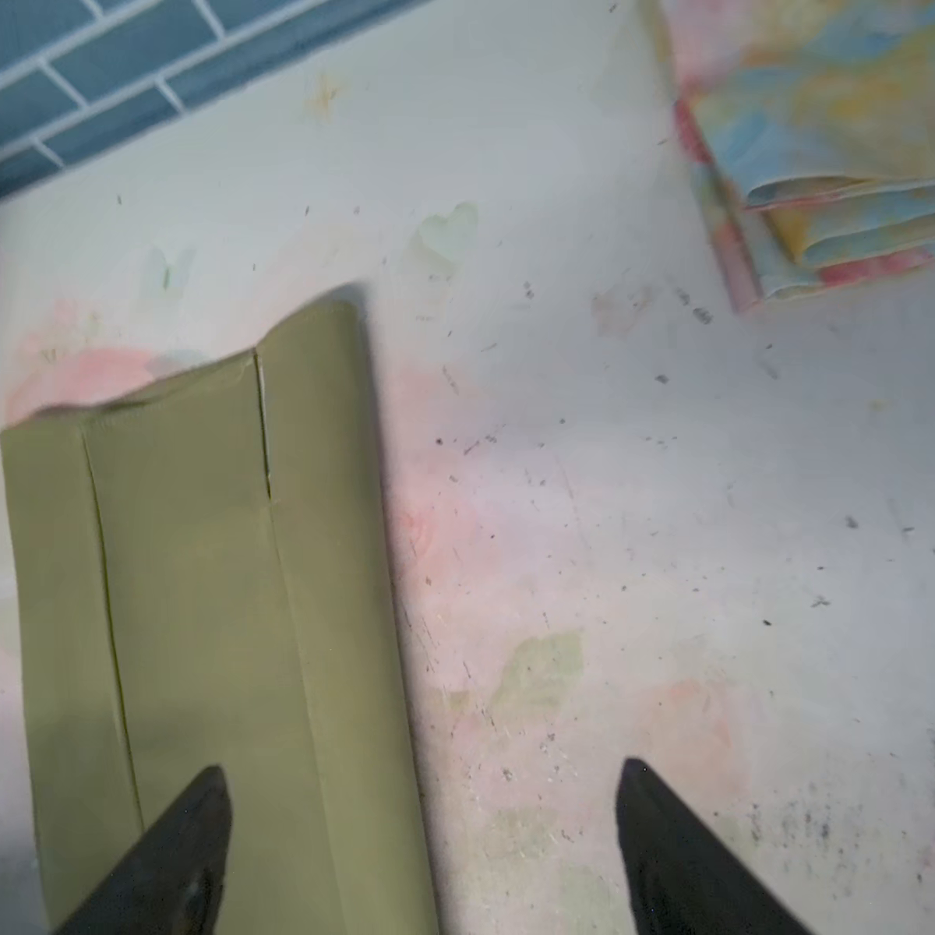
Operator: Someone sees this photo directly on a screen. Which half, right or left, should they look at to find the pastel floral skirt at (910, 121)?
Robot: right
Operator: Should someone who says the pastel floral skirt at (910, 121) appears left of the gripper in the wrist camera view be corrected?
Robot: yes
